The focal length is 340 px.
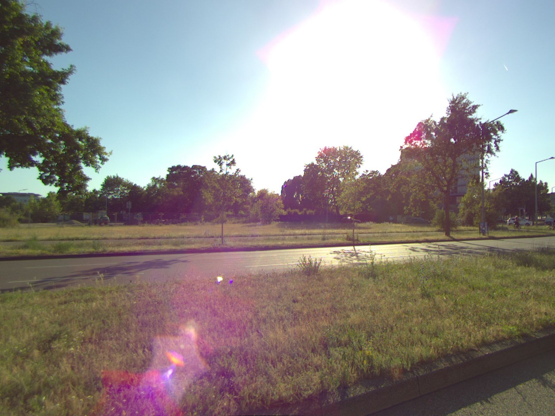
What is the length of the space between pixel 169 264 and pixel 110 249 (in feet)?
17.6

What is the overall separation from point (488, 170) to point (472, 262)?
23.3 m

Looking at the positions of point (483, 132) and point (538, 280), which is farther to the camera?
point (483, 132)

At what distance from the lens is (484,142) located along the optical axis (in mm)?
27040

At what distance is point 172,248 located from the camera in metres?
15.8

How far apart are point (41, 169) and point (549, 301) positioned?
711 inches

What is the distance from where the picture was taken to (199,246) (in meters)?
16.5

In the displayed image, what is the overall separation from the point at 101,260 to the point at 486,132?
1107 inches

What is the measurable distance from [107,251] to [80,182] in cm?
337

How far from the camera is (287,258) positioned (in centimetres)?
1290

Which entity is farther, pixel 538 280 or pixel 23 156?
pixel 23 156

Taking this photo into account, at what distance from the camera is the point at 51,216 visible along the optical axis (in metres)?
77.5

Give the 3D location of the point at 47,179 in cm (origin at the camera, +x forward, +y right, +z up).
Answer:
(1507, -1040, 125)

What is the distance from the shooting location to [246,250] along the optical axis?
56.2 ft

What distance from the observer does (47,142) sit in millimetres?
14684

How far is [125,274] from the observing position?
902 cm

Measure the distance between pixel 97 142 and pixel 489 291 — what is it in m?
14.9

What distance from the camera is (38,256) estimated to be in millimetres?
12981

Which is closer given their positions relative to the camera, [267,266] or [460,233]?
[267,266]

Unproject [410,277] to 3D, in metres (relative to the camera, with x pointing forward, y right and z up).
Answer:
(6.62, 2.55, -1.29)

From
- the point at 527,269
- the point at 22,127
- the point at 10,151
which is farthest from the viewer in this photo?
the point at 10,151

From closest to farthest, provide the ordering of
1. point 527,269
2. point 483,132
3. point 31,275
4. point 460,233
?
point 527,269, point 31,275, point 483,132, point 460,233

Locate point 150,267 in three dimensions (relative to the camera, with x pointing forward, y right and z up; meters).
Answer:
(10.21, -3.85, -1.74)
